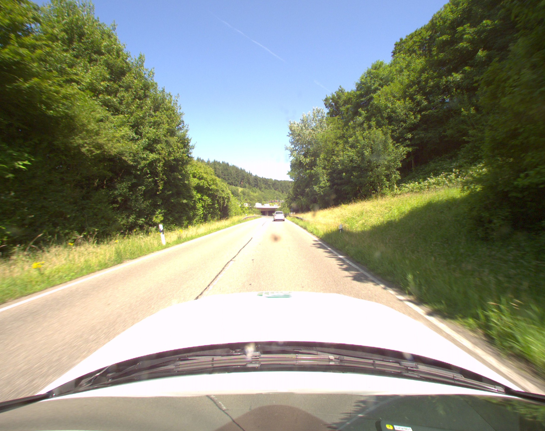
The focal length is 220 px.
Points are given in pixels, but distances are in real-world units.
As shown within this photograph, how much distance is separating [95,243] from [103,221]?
1.05 m

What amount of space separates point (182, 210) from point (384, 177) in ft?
71.5

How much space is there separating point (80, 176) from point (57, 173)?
61 cm

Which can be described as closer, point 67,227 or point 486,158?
point 486,158

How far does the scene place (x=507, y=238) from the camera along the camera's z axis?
18.9 feet

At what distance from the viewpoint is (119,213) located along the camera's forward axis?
417 inches

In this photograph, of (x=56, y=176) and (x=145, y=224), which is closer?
(x=56, y=176)

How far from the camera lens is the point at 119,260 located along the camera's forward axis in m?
6.84

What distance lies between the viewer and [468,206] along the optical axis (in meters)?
6.63

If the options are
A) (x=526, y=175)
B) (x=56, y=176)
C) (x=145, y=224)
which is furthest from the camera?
(x=145, y=224)

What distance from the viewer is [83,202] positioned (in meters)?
8.58

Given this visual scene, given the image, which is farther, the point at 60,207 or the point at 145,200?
the point at 145,200

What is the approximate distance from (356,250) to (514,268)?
3.38 m

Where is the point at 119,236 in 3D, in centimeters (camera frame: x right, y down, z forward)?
(-693, 95, 978)

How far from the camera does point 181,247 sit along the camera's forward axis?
9.62 metres

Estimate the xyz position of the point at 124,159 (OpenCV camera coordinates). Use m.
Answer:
(-6.96, -2.60, 10.07)

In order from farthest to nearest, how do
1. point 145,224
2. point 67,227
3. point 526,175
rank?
point 145,224, point 67,227, point 526,175

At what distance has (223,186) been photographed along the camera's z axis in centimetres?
2609

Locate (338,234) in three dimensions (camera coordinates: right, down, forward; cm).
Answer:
(295, 81, 968)

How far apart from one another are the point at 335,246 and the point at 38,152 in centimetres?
1062

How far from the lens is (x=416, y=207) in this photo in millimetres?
11024

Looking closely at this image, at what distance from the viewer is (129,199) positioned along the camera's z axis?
1140 centimetres

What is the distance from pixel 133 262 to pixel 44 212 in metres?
3.53
